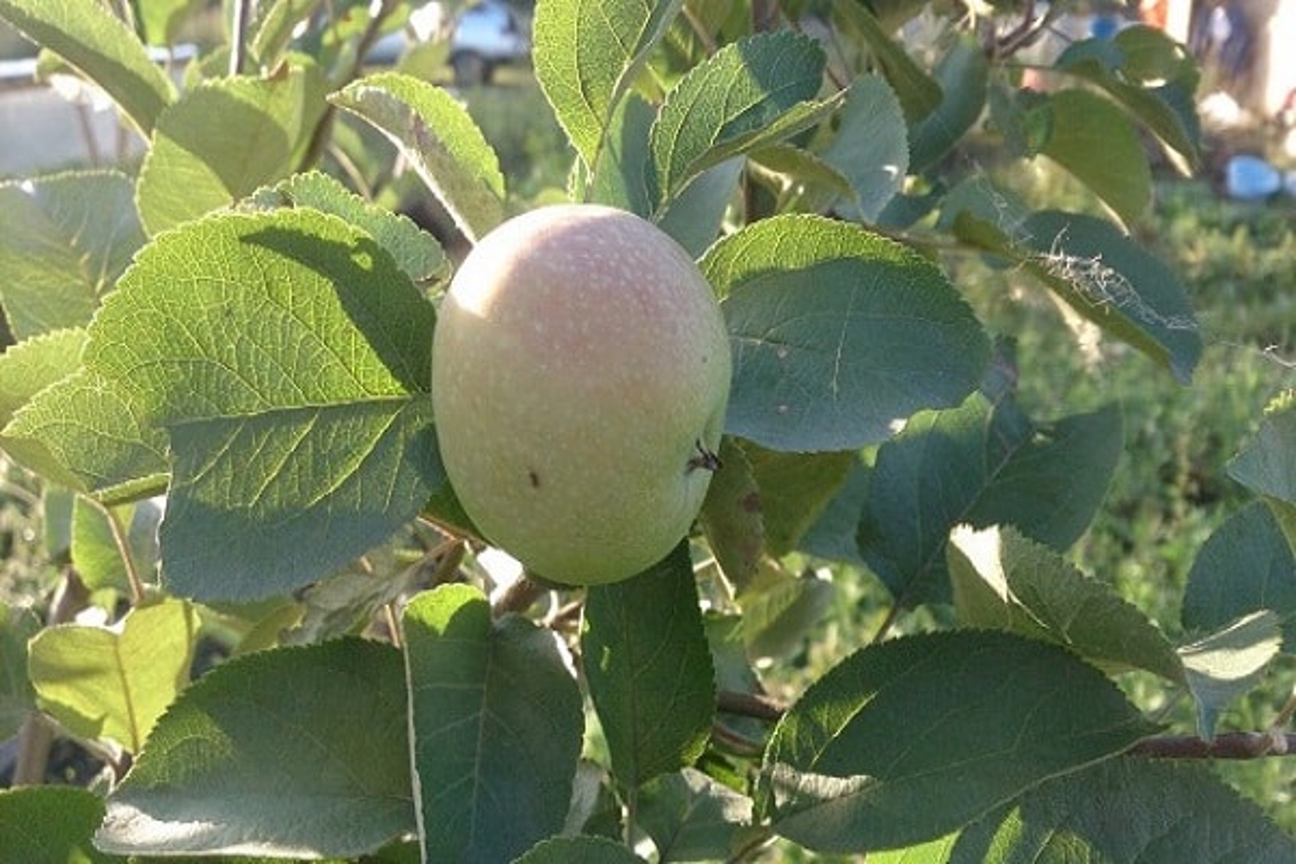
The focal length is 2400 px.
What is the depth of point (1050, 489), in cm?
57.2
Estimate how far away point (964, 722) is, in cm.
45.5
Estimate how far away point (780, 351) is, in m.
0.444
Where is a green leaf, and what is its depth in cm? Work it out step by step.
Pixel: (936, 737)
Opposite edges: (763, 785), (1117, 690)
Size in the image = √((1117 − 763)² + (785 − 690)²) = 367 px
Physical size ≈ 7.0 cm
Distance = focal length × physical size / size in the image = 2400 × 7.0 / 367 = 45.8 cm
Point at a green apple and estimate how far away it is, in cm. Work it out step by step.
Pixel: (579, 392)
Opposite edges: (571, 206), (588, 582)
Size in the image = √((588 − 571)² + (582 − 206)²) = 376 px
Physical size ≈ 6.3 cm
Distance = focal length × physical size / size in the image = 2400 × 6.3 / 376 = 40.2 cm
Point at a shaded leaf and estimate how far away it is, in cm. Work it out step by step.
Pixel: (271, 396)
Opposite edges: (227, 214), (314, 577)
Size in the image = √((314 − 227)² + (577 − 214)²) = 373 px
Physical size ≈ 6.7 cm
Distance = focal length × physical size / size in the image = 2400 × 6.7 / 373 = 43.1 cm
